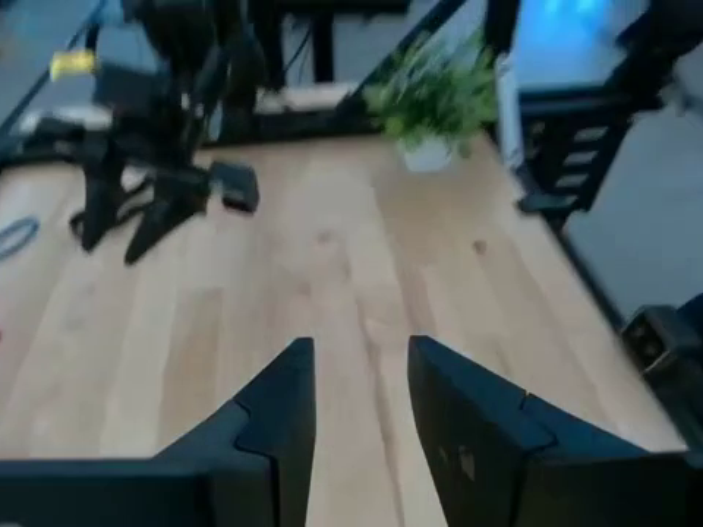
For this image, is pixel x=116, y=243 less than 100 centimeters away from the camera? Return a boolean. true
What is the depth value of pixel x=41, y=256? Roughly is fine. 53 centimeters
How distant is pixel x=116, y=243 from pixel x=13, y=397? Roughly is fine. 21 centimeters
